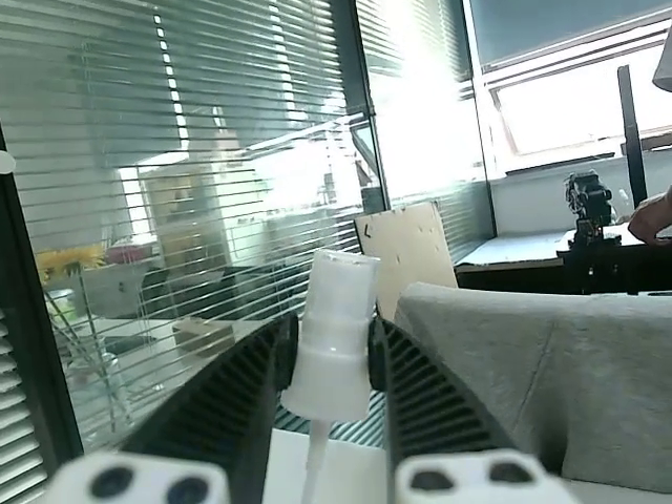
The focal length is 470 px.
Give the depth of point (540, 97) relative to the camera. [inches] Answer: 106.8 in
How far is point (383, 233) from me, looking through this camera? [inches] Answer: 63.9 in
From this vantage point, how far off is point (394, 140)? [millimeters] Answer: 1919 mm
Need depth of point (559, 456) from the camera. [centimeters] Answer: 51.7 cm
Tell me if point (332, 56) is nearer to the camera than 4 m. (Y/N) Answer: Y
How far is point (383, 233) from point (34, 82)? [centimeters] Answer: 107.1 cm
